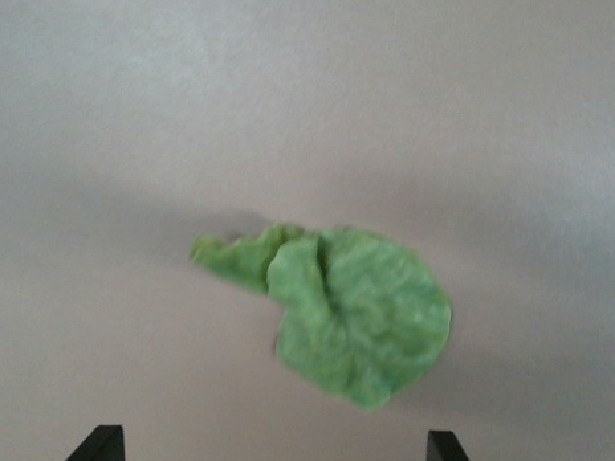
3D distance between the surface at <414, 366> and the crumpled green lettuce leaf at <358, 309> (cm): 4.8
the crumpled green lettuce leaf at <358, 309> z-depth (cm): 29.0
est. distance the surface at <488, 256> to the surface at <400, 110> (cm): 9.2
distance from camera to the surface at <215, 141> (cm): 28.4
